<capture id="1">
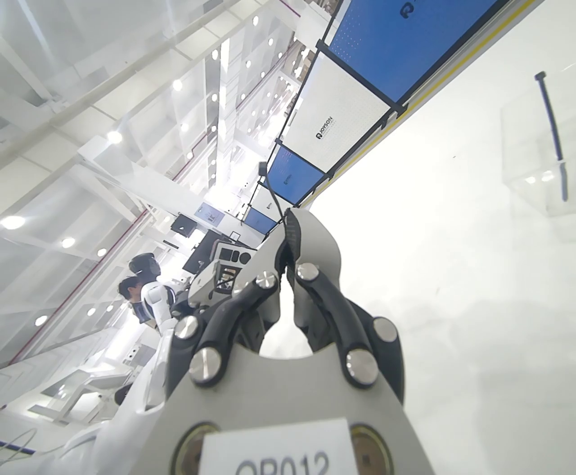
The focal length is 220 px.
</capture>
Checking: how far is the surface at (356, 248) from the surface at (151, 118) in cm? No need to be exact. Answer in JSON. {"result_cm": 776}
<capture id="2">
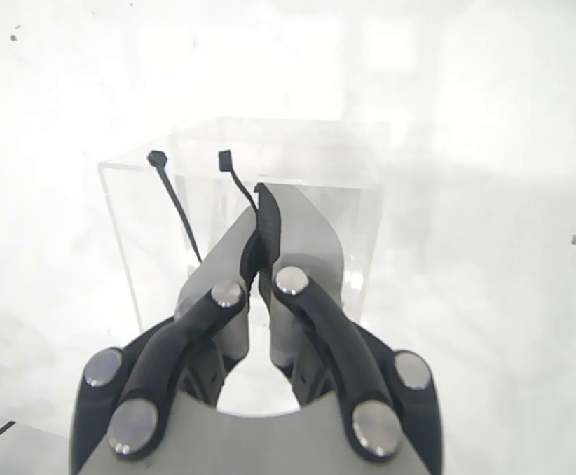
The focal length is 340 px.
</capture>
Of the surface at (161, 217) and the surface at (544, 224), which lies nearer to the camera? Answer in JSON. {"result": "surface at (544, 224)"}
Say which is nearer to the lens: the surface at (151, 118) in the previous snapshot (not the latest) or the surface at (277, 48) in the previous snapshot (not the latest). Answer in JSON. {"result": "surface at (151, 118) in the previous snapshot (not the latest)"}
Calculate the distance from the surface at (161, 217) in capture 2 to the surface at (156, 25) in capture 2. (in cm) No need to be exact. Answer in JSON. {"result_cm": 9}
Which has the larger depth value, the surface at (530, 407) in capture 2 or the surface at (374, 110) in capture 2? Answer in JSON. {"result": "surface at (530, 407) in capture 2"}
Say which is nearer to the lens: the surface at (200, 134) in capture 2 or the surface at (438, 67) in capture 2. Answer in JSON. {"result": "surface at (438, 67) in capture 2"}
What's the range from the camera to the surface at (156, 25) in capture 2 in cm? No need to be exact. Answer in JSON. {"result_cm": 11}
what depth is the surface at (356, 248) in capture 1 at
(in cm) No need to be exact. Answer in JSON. {"result_cm": 34}
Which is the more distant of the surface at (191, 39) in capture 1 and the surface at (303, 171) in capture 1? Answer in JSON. {"result": "surface at (191, 39) in capture 1"}
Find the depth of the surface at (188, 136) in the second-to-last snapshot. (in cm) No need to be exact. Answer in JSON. {"result_cm": 718}
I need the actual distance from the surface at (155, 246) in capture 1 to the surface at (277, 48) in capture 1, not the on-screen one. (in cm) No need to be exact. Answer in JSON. {"result_cm": 864}
